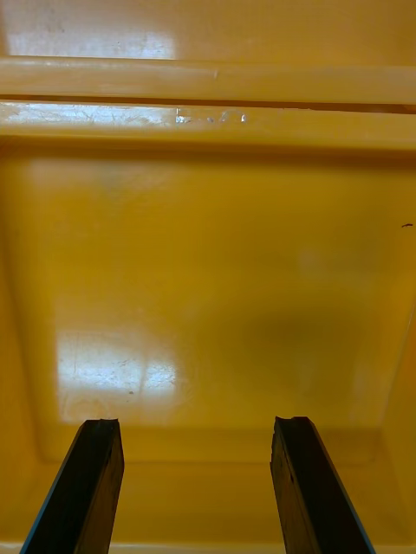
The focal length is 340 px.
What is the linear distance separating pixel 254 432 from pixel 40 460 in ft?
0.629

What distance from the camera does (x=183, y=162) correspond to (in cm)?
21.7

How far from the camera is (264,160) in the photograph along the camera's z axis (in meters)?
0.218

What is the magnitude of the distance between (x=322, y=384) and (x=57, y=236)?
0.770ft

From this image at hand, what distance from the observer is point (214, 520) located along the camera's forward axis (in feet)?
0.870

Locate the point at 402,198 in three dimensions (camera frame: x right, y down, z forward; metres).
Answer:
(0.137, -0.047, 0.227)

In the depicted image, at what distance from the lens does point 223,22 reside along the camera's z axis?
7.57 inches

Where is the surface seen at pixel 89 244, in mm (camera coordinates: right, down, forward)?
(-76, -17, 235)

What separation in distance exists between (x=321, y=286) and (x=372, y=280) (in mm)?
38

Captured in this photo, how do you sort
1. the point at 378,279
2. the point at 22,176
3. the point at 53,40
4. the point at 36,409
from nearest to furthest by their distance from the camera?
the point at 53,40, the point at 22,176, the point at 378,279, the point at 36,409

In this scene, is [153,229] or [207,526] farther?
[207,526]

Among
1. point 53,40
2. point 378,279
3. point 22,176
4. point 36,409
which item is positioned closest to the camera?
point 53,40

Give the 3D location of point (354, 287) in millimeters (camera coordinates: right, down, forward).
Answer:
(113, 14, 249)

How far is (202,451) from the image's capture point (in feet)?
0.982

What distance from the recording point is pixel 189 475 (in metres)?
0.295

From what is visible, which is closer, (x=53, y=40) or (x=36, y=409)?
(x=53, y=40)

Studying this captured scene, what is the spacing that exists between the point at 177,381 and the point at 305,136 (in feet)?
0.670

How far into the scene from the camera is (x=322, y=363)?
27.0 cm

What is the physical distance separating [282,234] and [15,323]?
0.208m

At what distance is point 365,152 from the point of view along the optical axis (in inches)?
6.72

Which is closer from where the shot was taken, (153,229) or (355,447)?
(153,229)

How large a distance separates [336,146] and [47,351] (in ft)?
0.801

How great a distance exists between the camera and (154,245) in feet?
0.774
